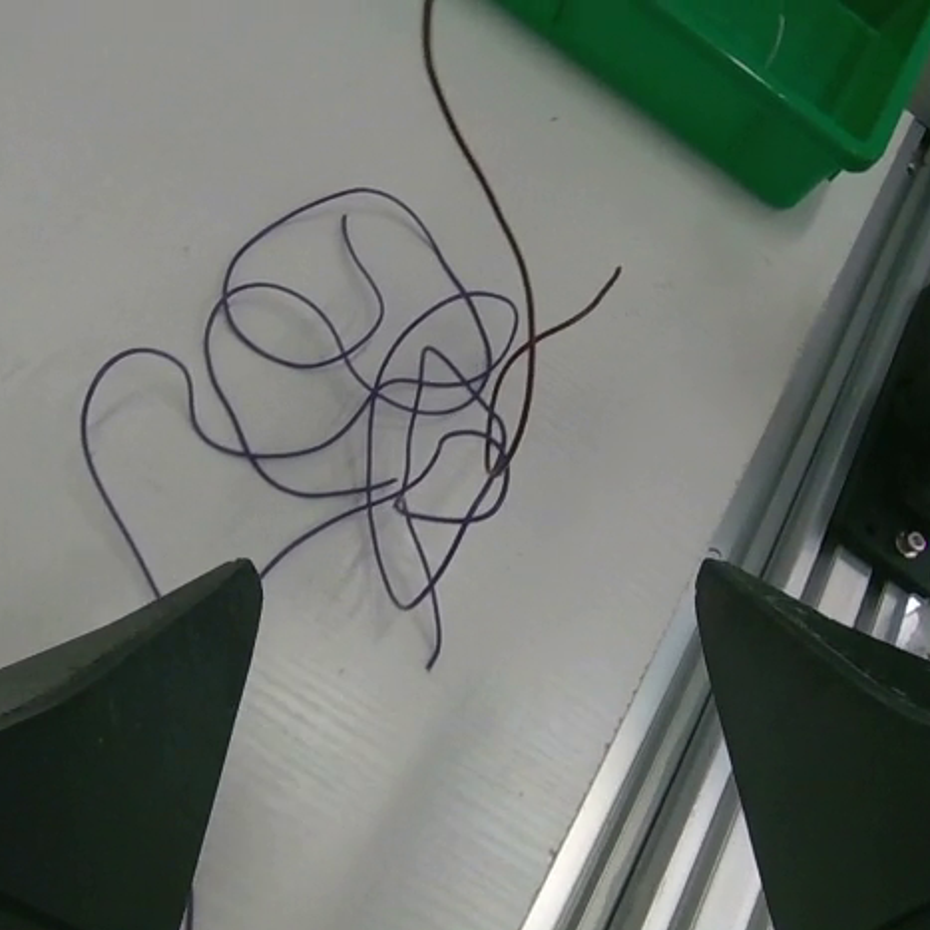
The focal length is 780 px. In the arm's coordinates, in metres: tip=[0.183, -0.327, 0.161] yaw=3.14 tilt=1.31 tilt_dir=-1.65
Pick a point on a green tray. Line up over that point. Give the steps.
Green tray: at (781, 110)
Going straight down, the gripper lands at: (334, 709)
Gap right in the picture ~ 0.202 m
Gap up in the picture ~ 0.296 m
Picture right, in the arm's axes = (cos(yaw), sin(yaw)) = (cos(3.14), sin(3.14)) = (-1.000, 0.002)
Picture up, in the arm's axes = (-sin(yaw), cos(yaw)) = (-0.002, -1.000)
Move = gap right * picture right + gap up * picture up = 0.202 * (-1.000, 0.002) + 0.296 * (-0.002, -1.000) = (-0.203, -0.296) m
Target = tip + move = (0.183, -0.327) + (-0.203, -0.296) = (-0.020, -0.623) m
Distance to move = sqrt((-0.203)**2 + (-0.296)**2) = 0.359 m
Lined up before moving (within 0.02 m)? 0.359 >= 0.02, so no
